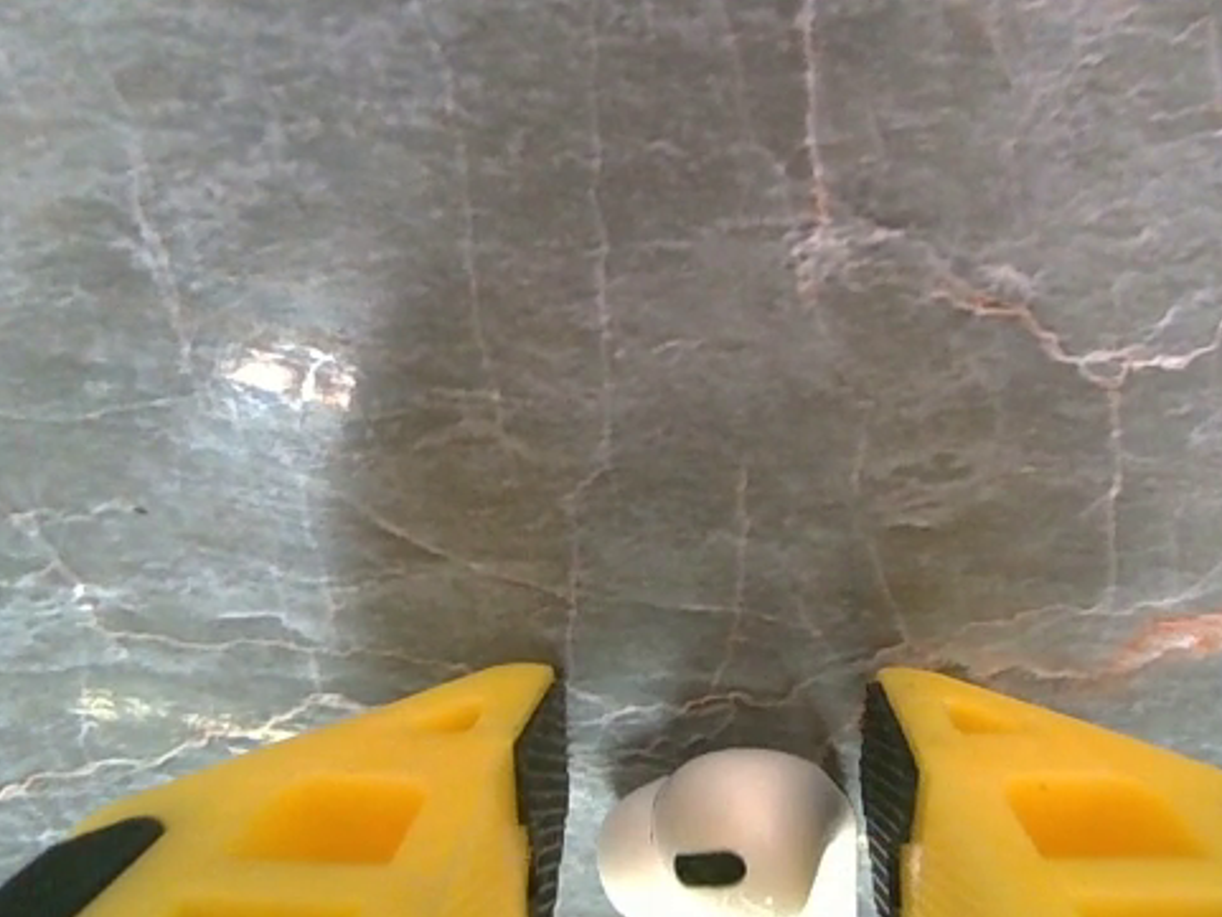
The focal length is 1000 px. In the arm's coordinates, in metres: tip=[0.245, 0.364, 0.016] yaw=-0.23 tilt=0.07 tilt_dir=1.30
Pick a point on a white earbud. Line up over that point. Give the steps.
White earbud: pixel (720, 842)
Spot straight below the gripper: (720, 713)
Offset right in the image ≈ 0.000 m
Offset up in the image ≈ -0.005 m
Image right, in the arm's axes = (cos(yaw), sin(yaw)) = (cos(-0.23), sin(-0.23)) = (0.974, -0.228)
Image up, in the arm's axes = (-sin(yaw), cos(yaw)) = (0.228, 0.974)
Move = offset right * image right + offset up * image up = 0.000 * (0.974, -0.228) + (-0.005) * (0.228, 0.974) = (-0.001, -0.005) m
New position = tip + move = (0.245, 0.364) + (-0.001, -0.005) = (0.244, 0.359) m
Distance to move = sqrt((-0.001)^2 + (-0.005)^2) = 0.005 m
Lined up to begin with (within 0.02 m)? 0.005 < 0.02, so yes
